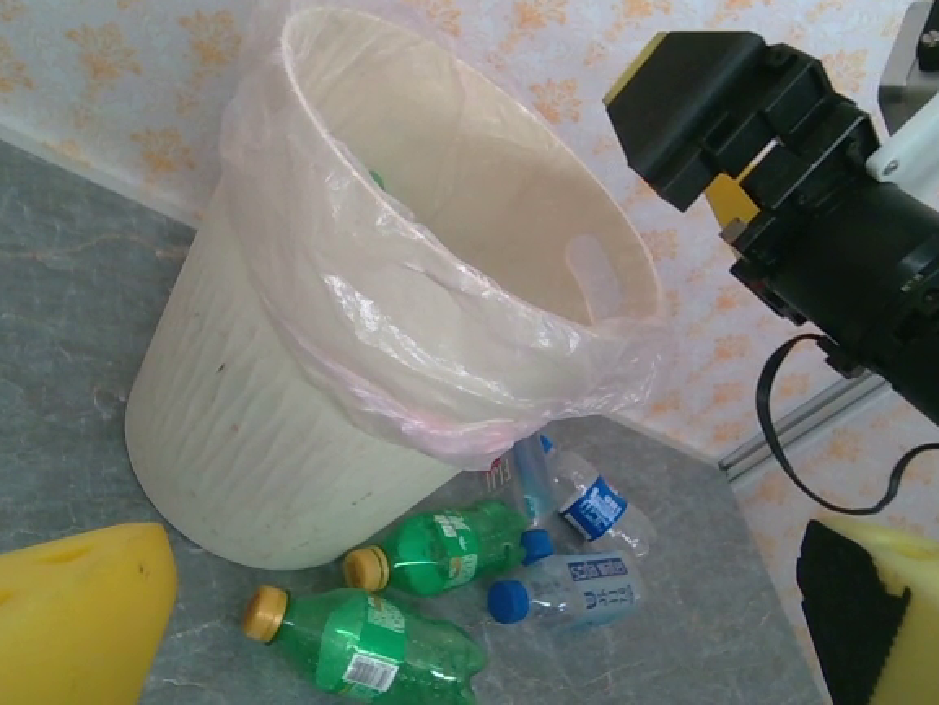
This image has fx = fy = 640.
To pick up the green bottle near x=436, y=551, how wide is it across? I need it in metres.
0.058 m

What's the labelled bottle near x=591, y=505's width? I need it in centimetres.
5.6 cm

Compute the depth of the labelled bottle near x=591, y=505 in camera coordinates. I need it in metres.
0.641 m

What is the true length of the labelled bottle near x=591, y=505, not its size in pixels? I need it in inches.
4.9 in

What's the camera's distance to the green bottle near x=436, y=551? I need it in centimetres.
47.5 cm

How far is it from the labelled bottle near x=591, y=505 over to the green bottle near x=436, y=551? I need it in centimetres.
22.1 cm

